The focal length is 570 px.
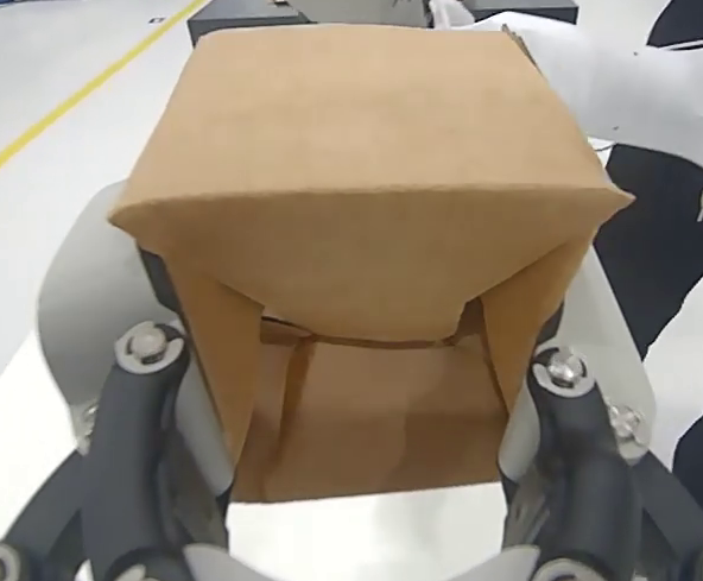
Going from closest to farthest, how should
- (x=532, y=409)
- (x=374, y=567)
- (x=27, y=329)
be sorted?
(x=532, y=409) → (x=374, y=567) → (x=27, y=329)

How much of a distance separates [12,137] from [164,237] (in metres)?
3.161

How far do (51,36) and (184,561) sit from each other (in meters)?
4.873

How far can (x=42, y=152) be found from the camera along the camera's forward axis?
256.9cm

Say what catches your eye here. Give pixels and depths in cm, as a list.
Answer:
- carton (352, 128): 9.5 cm

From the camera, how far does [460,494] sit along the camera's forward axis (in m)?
0.535

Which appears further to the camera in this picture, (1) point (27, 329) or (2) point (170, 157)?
(1) point (27, 329)

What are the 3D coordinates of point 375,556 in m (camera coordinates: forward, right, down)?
(0.502, 0.021, 0.224)

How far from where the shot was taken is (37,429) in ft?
2.055

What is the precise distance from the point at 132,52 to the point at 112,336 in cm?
404.3

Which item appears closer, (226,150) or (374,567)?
(226,150)

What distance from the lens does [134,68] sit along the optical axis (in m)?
3.355

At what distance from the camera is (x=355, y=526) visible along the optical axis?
524 mm

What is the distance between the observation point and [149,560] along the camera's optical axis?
0.069 m

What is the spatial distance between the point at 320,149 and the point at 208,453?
0.175 ft

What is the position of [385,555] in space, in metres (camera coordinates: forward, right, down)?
(0.502, 0.029, 0.224)

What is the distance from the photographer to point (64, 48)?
375.7cm

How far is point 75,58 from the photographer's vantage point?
3.553 meters
